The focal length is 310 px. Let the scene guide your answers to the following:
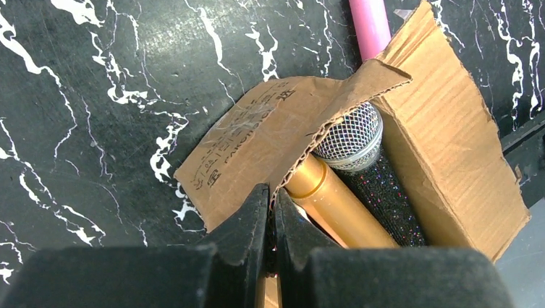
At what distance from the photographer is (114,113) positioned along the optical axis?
10.64 inches

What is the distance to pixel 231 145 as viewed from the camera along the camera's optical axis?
7.63 inches

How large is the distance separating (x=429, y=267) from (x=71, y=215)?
1.029ft

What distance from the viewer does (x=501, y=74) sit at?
42.7cm

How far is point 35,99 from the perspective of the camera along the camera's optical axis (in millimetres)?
248

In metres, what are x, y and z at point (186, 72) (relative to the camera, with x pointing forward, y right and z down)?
(0.284, -0.078, -0.074)

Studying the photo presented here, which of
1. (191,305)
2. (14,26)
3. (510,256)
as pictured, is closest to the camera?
(191,305)

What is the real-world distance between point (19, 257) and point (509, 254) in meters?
0.678

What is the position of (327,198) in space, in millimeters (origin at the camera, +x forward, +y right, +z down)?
(198, 35, 28)

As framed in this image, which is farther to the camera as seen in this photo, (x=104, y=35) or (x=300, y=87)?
(x=104, y=35)

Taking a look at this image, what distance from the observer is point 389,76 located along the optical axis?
140 millimetres

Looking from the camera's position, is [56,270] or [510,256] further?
[510,256]

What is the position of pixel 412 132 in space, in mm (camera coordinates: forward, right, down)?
(215, 97, -15)

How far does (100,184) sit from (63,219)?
0.143ft

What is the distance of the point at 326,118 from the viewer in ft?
0.441

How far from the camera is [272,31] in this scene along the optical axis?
0.303 metres

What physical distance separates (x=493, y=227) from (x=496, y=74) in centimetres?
25.8

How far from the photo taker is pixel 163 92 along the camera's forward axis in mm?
281

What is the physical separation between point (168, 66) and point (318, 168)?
172mm

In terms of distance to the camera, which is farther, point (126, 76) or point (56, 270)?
point (126, 76)

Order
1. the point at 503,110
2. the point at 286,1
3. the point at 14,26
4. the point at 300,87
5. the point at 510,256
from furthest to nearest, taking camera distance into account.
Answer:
the point at 510,256 > the point at 503,110 > the point at 286,1 > the point at 14,26 > the point at 300,87

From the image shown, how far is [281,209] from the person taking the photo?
0.356 ft

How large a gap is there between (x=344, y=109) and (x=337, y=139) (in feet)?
0.207
